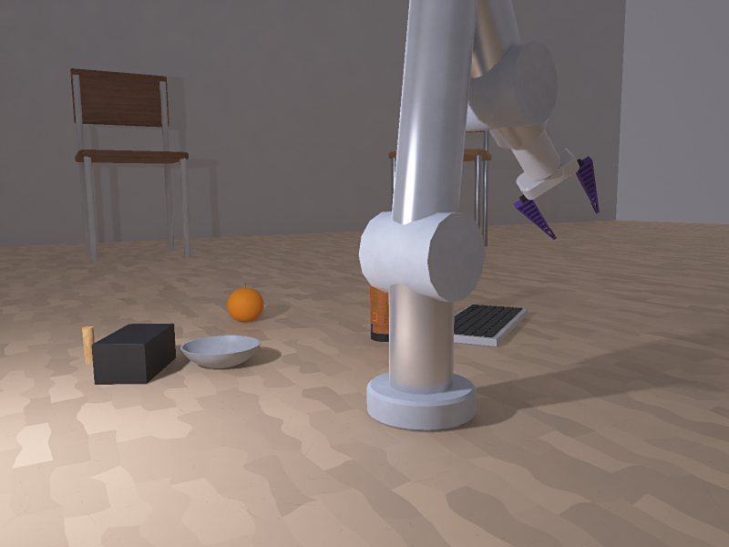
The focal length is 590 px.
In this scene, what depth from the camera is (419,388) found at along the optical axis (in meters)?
0.679

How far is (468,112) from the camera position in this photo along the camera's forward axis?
76.8 cm

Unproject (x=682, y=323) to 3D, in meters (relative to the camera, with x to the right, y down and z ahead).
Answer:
(0.646, 0.101, 1.193)

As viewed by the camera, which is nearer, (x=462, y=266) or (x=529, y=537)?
(x=529, y=537)

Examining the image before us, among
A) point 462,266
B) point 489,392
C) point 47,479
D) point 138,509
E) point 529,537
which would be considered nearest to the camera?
point 529,537

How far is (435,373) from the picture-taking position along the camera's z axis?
67.9 cm

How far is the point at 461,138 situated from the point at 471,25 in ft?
0.415

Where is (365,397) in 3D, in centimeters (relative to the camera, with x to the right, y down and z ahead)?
(0.2, 16.3, 77.6)

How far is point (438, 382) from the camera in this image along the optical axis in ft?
2.236

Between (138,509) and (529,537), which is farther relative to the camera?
(138,509)

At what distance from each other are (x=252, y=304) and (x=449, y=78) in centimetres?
71.1

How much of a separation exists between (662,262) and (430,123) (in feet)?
6.279

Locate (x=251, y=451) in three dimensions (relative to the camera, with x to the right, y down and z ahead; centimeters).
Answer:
(-11.7, 18.6, 61.3)

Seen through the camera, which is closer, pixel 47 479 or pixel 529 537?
pixel 529 537

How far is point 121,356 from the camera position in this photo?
83.3 centimetres

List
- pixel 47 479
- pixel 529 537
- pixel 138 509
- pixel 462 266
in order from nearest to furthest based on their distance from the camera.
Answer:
pixel 529 537
pixel 138 509
pixel 47 479
pixel 462 266

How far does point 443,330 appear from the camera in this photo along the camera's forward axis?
677mm

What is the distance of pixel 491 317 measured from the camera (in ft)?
3.888

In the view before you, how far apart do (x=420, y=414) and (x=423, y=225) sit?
0.687 ft

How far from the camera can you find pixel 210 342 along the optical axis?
3.227 ft

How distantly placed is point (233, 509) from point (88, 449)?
21.8 cm

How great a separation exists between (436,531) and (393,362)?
0.255m

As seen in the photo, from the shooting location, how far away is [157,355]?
34.74 inches
